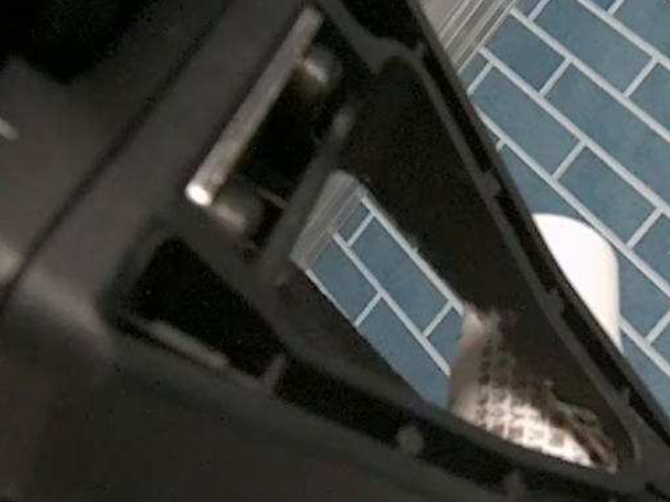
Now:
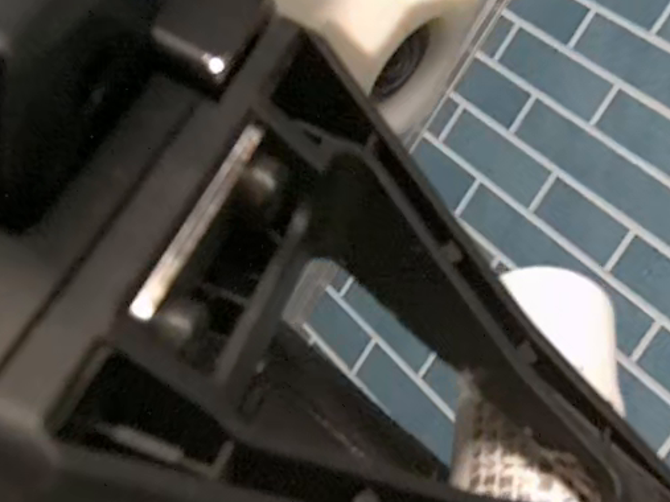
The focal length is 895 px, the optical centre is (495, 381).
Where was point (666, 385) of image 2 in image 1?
out of view
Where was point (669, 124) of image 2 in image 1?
out of view
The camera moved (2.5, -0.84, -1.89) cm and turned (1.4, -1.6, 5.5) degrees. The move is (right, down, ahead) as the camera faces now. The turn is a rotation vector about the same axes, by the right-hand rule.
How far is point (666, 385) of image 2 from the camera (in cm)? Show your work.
In image 1: out of view, so can't triangulate
Depth ≈ 66.1 cm
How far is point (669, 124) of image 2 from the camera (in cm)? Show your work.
In image 1: out of view, so can't triangulate
Depth ≈ 70.1 cm
